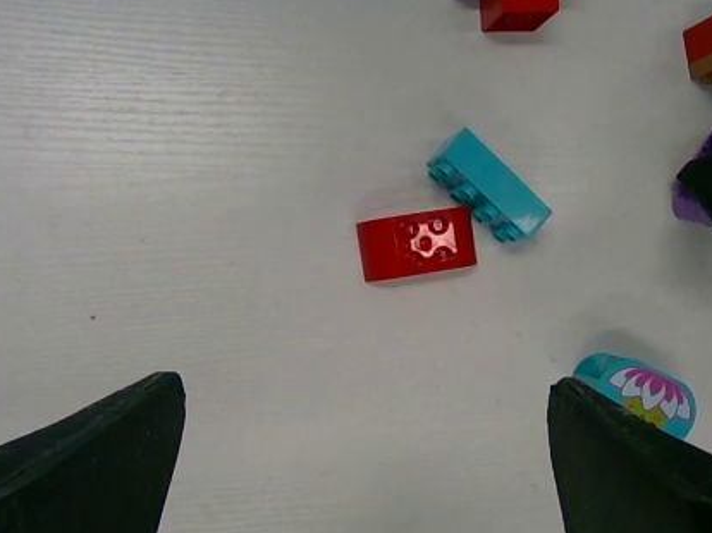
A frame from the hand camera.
Q: Counting pixel columns from the left edge, does the cyan lego at pixel (489, 186) come before the middle column?
A: no
Q: Which side of the image, left or right, is farther from the cyan lego at pixel (489, 186)?
A: left
